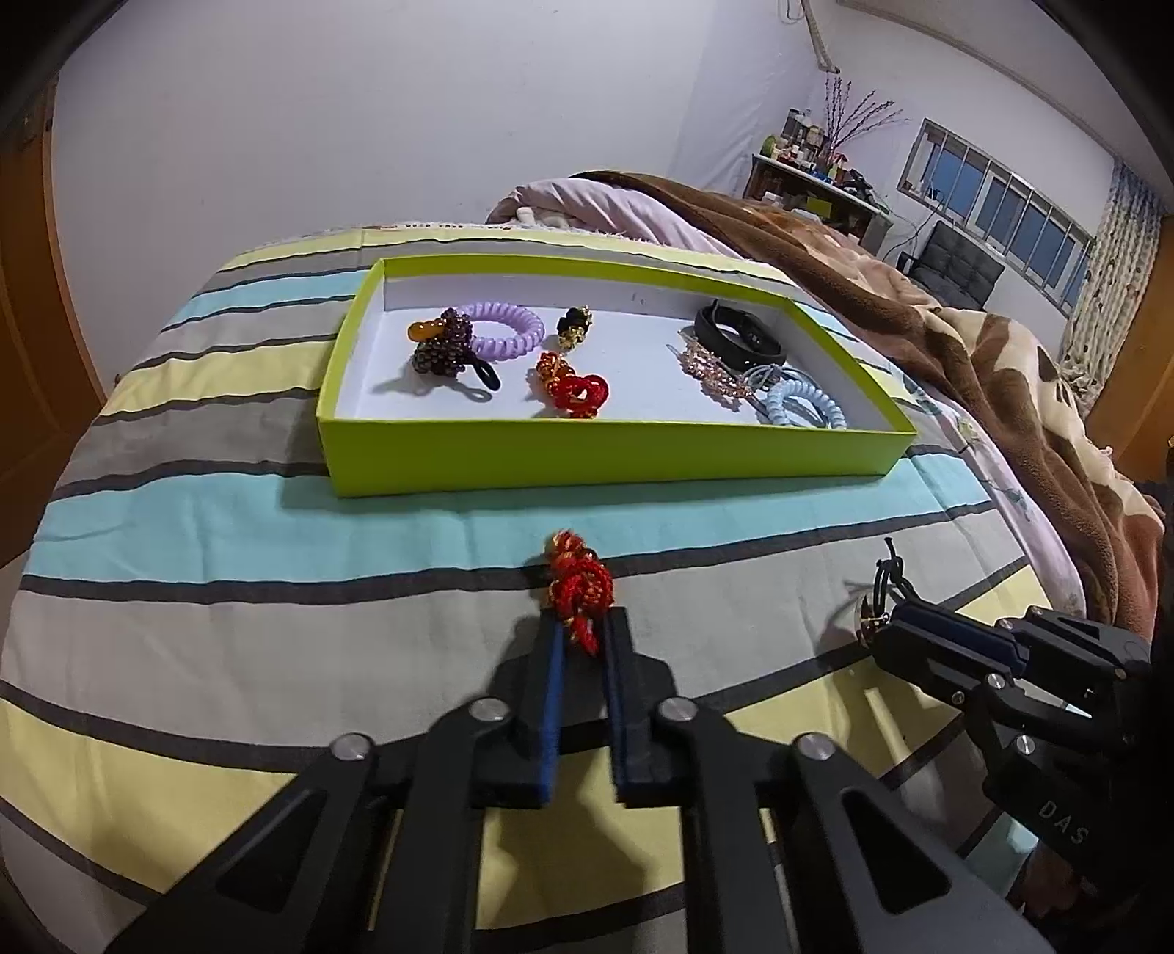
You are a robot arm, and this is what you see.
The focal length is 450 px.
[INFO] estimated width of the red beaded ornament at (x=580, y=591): 1.8 centimeters
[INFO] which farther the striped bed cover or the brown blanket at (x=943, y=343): the brown blanket
